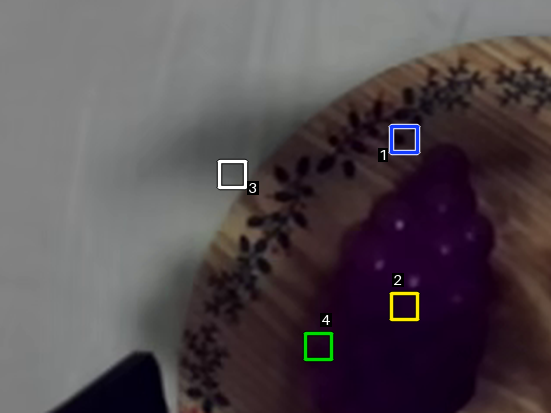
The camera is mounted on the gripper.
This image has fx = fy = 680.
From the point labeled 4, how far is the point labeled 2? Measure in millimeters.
Roughly 38 mm in a straight line.
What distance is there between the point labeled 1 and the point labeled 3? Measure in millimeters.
It's about 78 mm.
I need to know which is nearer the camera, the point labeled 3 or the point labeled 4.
Closer: the point labeled 4
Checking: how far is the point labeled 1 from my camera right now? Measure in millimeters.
It's about 273 mm away.
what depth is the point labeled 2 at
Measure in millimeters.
Around 231 mm.
